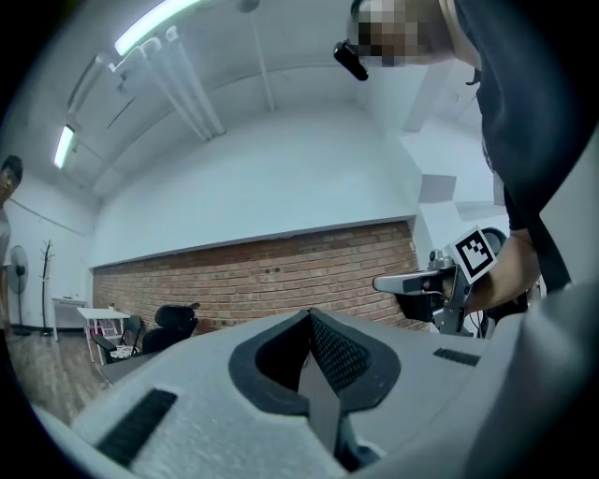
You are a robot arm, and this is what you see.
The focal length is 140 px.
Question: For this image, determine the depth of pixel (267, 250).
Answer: 100.1 centimetres

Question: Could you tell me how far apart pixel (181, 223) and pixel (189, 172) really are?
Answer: 58.5 centimetres

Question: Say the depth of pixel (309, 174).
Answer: 99.8 centimetres

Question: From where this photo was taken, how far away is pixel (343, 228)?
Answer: 100.8 centimetres

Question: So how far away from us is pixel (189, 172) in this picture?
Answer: 113.6 centimetres

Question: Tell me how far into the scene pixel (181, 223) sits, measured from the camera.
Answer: 97.2 centimetres

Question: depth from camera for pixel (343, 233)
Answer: 99.8 centimetres

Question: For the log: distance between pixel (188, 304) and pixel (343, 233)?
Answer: 136.5 centimetres

